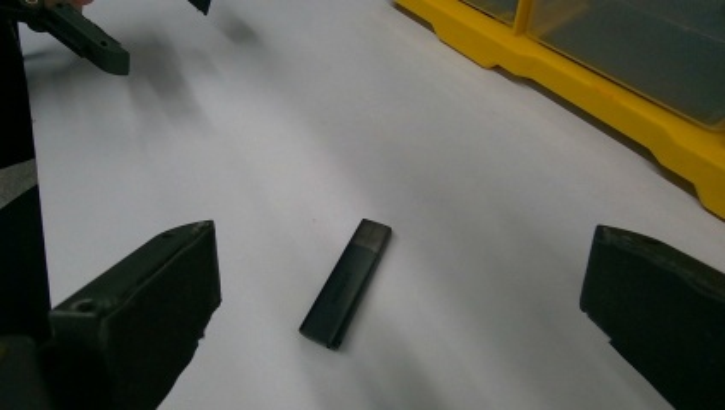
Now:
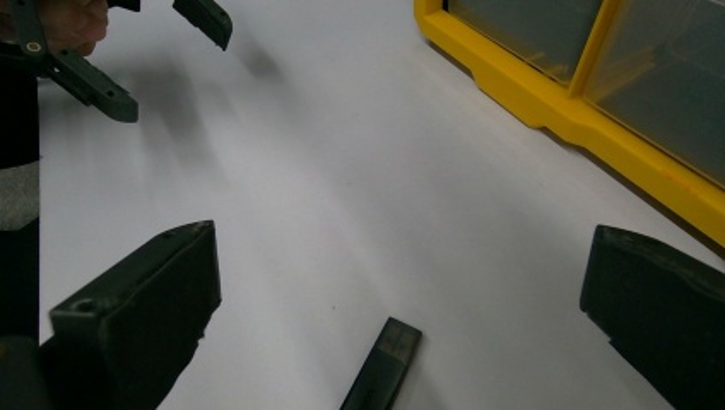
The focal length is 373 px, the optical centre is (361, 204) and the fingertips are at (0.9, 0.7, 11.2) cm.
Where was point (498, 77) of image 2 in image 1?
[453, 25]
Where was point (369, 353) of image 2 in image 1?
[344, 250]
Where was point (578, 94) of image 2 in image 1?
[522, 31]
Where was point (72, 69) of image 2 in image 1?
[67, 20]
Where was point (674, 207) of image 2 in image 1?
[605, 118]
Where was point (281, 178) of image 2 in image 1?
[263, 126]
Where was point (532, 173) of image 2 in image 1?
[487, 104]
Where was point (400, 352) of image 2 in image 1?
[372, 244]
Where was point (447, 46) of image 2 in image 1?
[409, 5]
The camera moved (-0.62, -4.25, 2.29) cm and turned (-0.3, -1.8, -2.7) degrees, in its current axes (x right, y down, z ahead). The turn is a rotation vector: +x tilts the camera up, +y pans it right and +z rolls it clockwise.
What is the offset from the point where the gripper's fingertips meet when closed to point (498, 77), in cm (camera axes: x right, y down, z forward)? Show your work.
In image 1: (453, 25)
Lens distortion: small
With the camera's turn undone = (453, 25) rotated by (0.3, 1.8, 2.7) degrees = (474, 26)
Disparity in y = 26 − 77 = -51 px
Pixels from centre = 26 − 204 = -178 px
Depth = (focal length × move down − pixels from centre × move ahead) ÷ disparity = (373 × (-4.25) − (-178) × 2.29) ÷ (-51) = (-1585.25 − (-407.62)) ÷ (-51) = -1177.63 ÷ (-51) = 23.1 cm
Right of the camera = (x − centre x) × depth ÷ focal length = (498 − 361) × 23.1 ÷ 373 = 8.5 cm
Down from the camera = (y − centre y) × depth ÷ focal length = (77 − 204) × 23.1 ÷ 373 = -7.9 cm
Offset = (right, down, depth) − fingertips = (8.5, -7.9, 23.1) − (0.9, 0.7, 11.2) = (7.6, -8.6, 11.9) cm
Would the fingertips close on that exact spot? no
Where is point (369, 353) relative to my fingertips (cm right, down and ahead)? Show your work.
In image 1: (344, 250)
Lens distortion: small
With the camera's turn undone = (344, 250) rotated by (0.3, 1.8, 2.7) degrees = (354, 247)
Disparity in y = 247 − 353 = -106 px
Pixels from centre = 247 − 204 = 43 px
Depth = (focal length × move down − pixels from centre × move ahead) ÷ disparity = (373 × (-4.25) − 43 × 2.29) ÷ (-106) = (-1585.25 − 98.47) ÷ (-106) = -1683.72 ÷ (-106) = 15.9 cm
Right of the camera = (x − centre x) × depth ÷ focal length = (369 − 361) × 15.9 ÷ 373 = 0.3 cm
Down from the camera = (y − centre y) × depth ÷ focal length = (353 − 204) × 15.9 ÷ 373 = 6.4 cm
Offset = (right, down, depth) − fingertips = (0.3, 6.4, 15.9) − (0.9, 0.7, 11.2) = (-0.6, 5.7, 4.7) cm
Would the fingertips close on that exact spot? no
